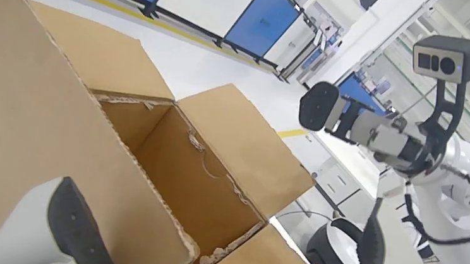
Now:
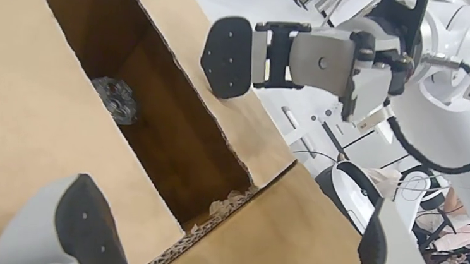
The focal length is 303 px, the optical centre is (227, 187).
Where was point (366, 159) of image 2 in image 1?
[358, 214]
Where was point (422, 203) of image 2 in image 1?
[419, 253]
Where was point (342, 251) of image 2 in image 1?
out of view
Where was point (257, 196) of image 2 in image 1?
[231, 251]
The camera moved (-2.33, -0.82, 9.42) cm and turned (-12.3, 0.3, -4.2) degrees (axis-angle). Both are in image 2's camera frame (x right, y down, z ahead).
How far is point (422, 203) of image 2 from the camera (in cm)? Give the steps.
Same point in image 1: (419, 253)
Lens distortion: small
Corrected for the turn = (419, 253) rotated by (12.3, -0.3, 4.2) degrees = (409, 200)
Shift in x = 409 − 422 = -13 px
Pixels from centre = 409 − 227 = 182 px
Depth = (focal length × move right − pixels from centre × move ahead) / shift = (303 × (-2.33) − 182 × 9.42) / (-13) = (-705.99 − 1714.44) / (-13) = -2420.43 / (-13) = 186.2 cm
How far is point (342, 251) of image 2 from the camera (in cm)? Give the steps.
Same point in image 1: out of view, so can't triangulate
Depth ≈ 27.4 cm
